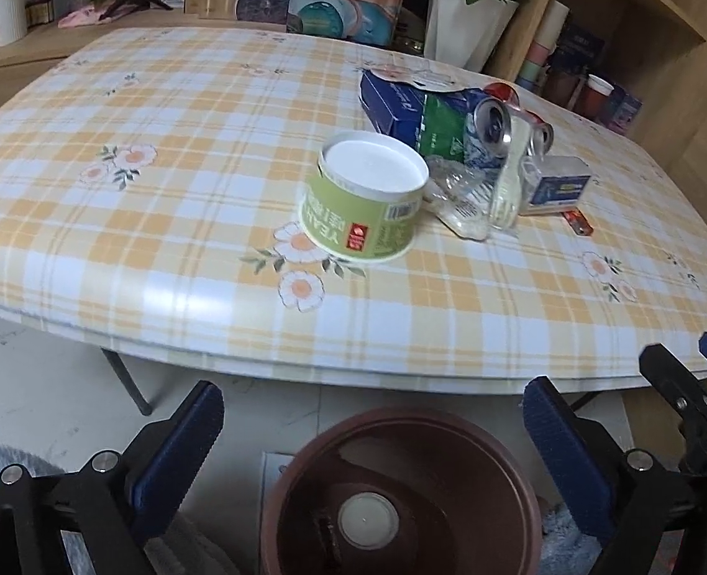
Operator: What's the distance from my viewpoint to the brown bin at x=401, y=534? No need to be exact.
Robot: ~18 inches
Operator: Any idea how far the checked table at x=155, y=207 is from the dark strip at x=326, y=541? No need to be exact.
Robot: ~19 inches
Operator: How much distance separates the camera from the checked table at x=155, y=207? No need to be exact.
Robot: ~9 inches
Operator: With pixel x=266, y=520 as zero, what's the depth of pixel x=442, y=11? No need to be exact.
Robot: ~11 inches
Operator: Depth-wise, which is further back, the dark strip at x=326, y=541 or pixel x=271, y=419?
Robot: pixel x=271, y=419
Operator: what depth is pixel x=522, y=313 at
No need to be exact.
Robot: ~10 inches
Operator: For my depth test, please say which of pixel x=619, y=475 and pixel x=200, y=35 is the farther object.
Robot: pixel x=200, y=35
